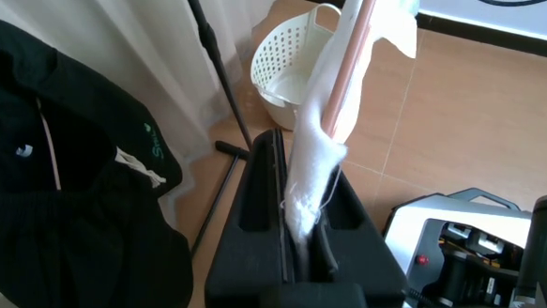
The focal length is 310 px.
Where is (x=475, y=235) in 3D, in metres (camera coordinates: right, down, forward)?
(0.655, 0.264, 0.998)

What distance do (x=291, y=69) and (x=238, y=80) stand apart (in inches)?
10.62

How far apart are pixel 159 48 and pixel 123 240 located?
658mm

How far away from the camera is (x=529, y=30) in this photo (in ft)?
4.50

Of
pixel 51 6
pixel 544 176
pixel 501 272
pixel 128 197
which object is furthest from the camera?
pixel 544 176

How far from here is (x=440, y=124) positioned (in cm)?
135.1

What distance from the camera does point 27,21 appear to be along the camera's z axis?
530mm

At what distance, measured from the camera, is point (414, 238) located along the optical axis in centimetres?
98.3

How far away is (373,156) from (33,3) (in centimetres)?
122.6

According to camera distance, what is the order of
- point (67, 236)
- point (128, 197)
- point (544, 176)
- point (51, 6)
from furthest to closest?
1. point (544, 176)
2. point (51, 6)
3. point (128, 197)
4. point (67, 236)

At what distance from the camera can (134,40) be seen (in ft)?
2.53

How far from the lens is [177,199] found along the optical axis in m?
1.36

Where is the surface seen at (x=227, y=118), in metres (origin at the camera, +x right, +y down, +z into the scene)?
(-0.222, -0.170, 1.466)

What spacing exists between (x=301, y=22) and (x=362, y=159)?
63.9 centimetres

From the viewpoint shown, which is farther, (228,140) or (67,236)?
(228,140)

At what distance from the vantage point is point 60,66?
0.41 metres

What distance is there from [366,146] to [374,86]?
31.6cm

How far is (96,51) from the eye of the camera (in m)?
0.69

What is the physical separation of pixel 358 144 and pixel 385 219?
0.34 m

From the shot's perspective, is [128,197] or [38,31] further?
[38,31]

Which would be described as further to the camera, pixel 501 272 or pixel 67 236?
pixel 501 272

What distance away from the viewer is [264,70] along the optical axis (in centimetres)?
134.1

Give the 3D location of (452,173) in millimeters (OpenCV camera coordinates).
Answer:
(735, 79, 1260)
